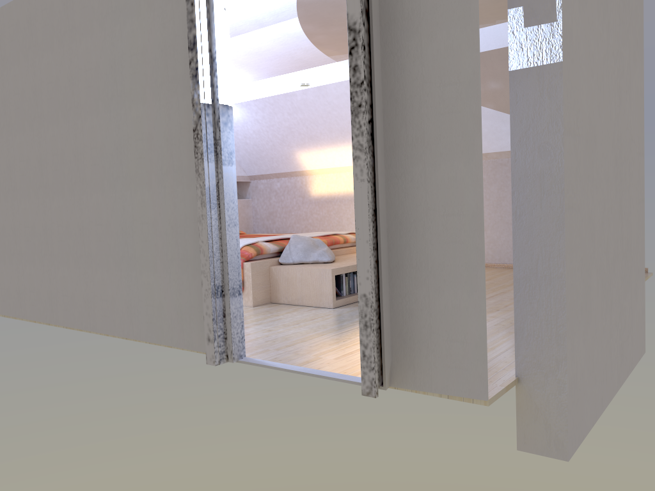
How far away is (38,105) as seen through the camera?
161 inches

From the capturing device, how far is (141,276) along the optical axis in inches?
137

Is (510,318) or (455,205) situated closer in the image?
(455,205)

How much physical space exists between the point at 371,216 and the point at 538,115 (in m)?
0.81

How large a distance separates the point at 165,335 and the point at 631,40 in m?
3.32

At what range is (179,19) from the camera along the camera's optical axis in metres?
3.09

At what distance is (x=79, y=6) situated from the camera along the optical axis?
3.66 meters

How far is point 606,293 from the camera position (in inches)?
115

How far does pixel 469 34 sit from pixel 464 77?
0.51 feet

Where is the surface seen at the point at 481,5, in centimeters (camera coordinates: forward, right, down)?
(468, 128, -198)

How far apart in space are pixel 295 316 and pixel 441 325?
76.0 inches

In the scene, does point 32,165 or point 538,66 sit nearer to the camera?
point 538,66

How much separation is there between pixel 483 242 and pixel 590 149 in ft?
2.94

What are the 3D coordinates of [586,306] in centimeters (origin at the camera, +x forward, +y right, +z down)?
(259, 118, 28)

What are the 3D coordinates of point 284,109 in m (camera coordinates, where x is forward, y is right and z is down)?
(7.24, -0.54, -1.73)

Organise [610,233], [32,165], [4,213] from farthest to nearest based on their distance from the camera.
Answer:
[4,213] > [32,165] > [610,233]

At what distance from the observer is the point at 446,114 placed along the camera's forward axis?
219 cm

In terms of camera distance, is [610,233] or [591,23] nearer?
[591,23]

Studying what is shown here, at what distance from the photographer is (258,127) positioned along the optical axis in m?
7.72

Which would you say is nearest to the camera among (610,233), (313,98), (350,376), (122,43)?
(350,376)

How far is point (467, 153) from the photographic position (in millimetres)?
2153

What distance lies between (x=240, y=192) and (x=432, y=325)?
6.95m

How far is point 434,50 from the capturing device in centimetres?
220
